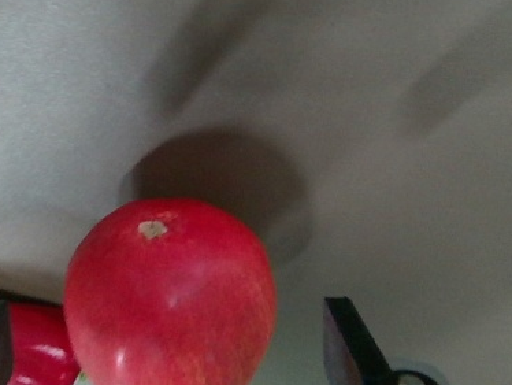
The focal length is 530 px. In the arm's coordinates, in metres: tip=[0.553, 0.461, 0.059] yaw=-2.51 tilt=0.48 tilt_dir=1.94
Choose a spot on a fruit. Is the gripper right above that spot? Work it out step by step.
Fruit: at (170, 308)
Spot straight below the gripper: (168, 308)
Offset right in the picture: about 0.001 m
Offset up in the picture: about 0.007 m
Picture right, in the arm's axes = (cos(yaw), sin(yaw)) = (cos(-2.51), sin(-2.51)) = (-0.807, -0.590)
Picture up, in the arm's axes = (-sin(yaw), cos(yaw)) = (0.590, -0.807)
Move = offset right * picture right + offset up * picture up = 0.001 * (-0.807, -0.590) + 0.007 * (0.590, -0.807) = (0.003, -0.006) m
New position = tip + move = (0.553, 0.461) + (0.003, -0.006) = (0.556, 0.455) m
Length of the move = sqrt(0.003^2 + (-0.006)^2) = 0.007 m
Lined up (within 0.02 m)? 0.007 < 0.02, so yes
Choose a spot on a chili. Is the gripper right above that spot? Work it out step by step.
Chili: at (23, 340)
Spot straight below the gripper: (168, 308)
Offset right in the picture: about -0.074 m
Offset up in the picture: about -0.072 m
Picture right, in the arm's axes = (cos(yaw), sin(yaw)) = (cos(-2.51), sin(-2.51)) = (-0.807, -0.590)
Picture up, in the arm's axes = (-sin(yaw), cos(yaw)) = (0.590, -0.807)
Move = offset right * picture right + offset up * picture up = -0.074 * (-0.807, -0.590) + (-0.072) * (0.590, -0.807) = (0.017, 0.102) m
New position = tip + move = (0.553, 0.461) + (0.017, 0.102) = (0.570, 0.563) m
Length of the move = sqrt(0.017^2 + 0.102^2) = 0.103 m
Lined up (within 0.02 m)? 0.103 >= 0.02, so no
